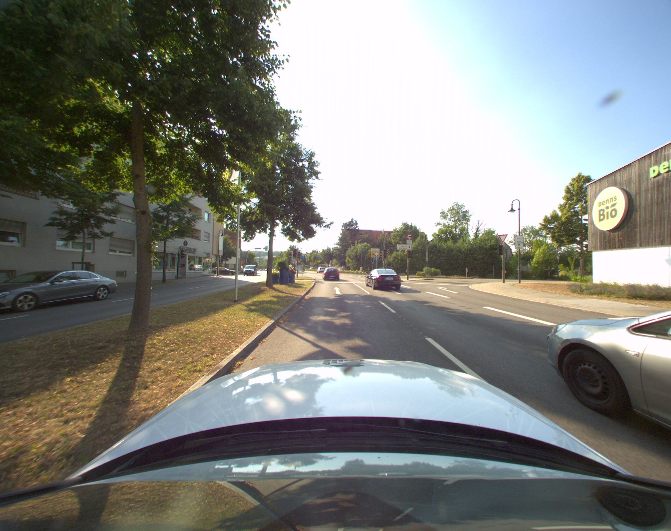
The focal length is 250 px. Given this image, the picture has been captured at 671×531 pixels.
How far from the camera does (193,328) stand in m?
5.71

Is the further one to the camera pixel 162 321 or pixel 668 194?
pixel 668 194

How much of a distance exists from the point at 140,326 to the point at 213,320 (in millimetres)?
1687

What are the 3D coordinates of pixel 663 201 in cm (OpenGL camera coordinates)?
(1849, 354, -1434)

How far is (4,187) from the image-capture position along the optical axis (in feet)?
42.0

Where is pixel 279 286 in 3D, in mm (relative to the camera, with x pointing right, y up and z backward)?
(-4123, -1498, -16944)

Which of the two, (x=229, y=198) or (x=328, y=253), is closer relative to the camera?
(x=229, y=198)

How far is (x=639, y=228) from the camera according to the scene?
1591 cm

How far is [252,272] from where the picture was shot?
42987 mm

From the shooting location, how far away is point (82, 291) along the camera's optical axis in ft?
36.0

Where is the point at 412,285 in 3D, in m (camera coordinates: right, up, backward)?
(5.84, -1.69, -20.34)

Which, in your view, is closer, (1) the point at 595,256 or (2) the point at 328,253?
(1) the point at 595,256

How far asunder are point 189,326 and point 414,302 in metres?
8.21

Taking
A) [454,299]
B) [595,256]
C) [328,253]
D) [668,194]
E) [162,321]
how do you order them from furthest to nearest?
[328,253]
[595,256]
[668,194]
[454,299]
[162,321]

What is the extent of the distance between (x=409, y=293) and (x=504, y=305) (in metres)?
5.06

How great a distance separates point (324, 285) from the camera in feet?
69.6

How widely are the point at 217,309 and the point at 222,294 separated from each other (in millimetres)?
5012

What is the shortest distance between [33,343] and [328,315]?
6129mm

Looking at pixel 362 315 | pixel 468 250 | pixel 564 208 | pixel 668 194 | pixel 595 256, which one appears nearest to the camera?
pixel 362 315

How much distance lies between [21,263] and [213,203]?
15155 millimetres

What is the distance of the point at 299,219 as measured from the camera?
1556 centimetres

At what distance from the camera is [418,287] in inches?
710

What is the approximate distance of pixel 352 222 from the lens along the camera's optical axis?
256 feet
